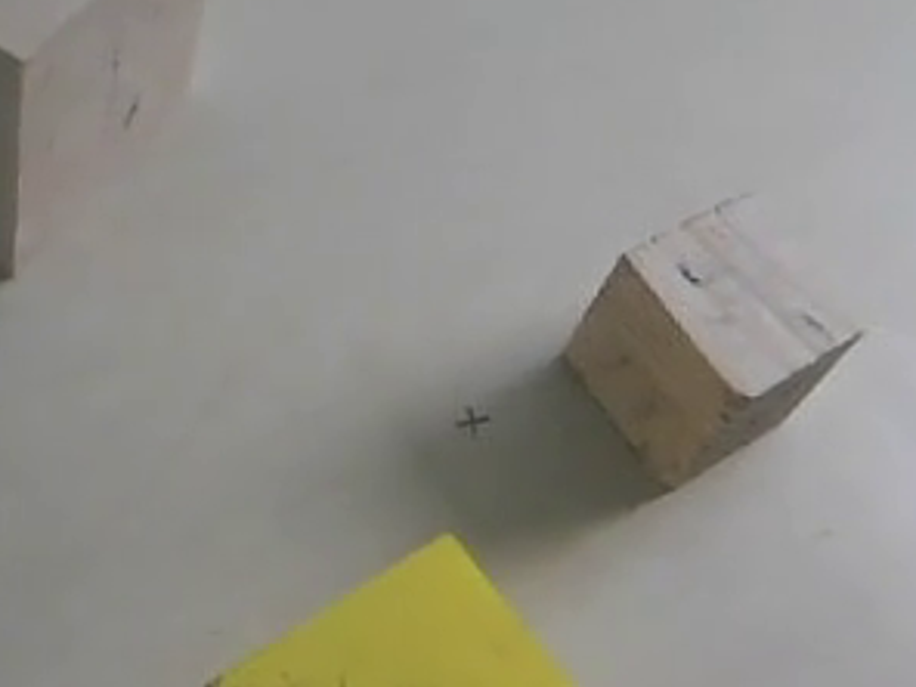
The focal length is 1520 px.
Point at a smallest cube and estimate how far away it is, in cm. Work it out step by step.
Pixel: (700, 345)
Endpoints: (617, 425), (779, 263)
Size in the image = √((779 − 617)² + (425 − 263)²) = 229 px
Actual size ≈ 6.1 cm
Distance from the camera = focal length × actual size / size in the image = 1520 × 6.1 / 229 = 40.5 cm
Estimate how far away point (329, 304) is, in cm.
40.5
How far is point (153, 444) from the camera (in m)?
0.369
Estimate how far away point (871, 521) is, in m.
0.437
